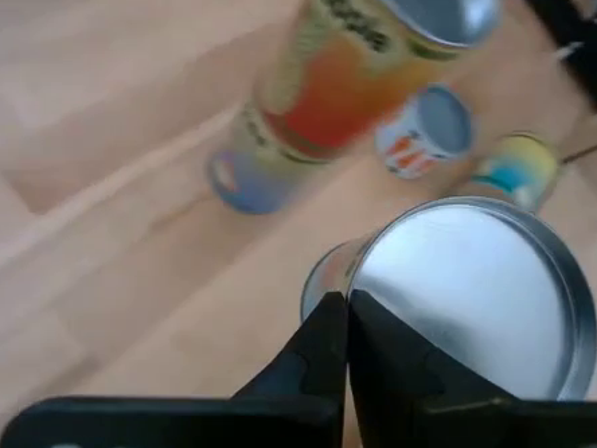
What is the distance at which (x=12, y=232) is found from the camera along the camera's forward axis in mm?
250

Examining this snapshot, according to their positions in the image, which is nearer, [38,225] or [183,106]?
[38,225]

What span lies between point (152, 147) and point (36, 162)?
7.1 centimetres

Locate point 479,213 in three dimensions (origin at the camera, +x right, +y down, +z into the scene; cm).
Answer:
(5.4, -0.3, 12.9)

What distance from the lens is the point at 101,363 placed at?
25.1 cm

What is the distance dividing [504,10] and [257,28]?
388 mm

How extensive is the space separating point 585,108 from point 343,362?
686 mm

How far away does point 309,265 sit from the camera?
33.1 cm

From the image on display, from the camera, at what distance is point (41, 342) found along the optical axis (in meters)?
0.24

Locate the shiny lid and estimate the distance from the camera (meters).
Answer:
(469, 303), 0.128 meters

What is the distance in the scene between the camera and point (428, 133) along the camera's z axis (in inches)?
13.98

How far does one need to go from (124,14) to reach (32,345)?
239 millimetres

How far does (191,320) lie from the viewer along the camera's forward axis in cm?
28.1

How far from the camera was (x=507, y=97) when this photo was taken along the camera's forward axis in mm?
520

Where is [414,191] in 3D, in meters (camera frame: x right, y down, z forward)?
(0.108, -0.030, 0.404)

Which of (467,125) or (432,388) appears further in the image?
(467,125)

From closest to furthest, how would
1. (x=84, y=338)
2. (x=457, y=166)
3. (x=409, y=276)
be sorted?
(x=409, y=276)
(x=84, y=338)
(x=457, y=166)

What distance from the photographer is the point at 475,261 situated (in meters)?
0.13
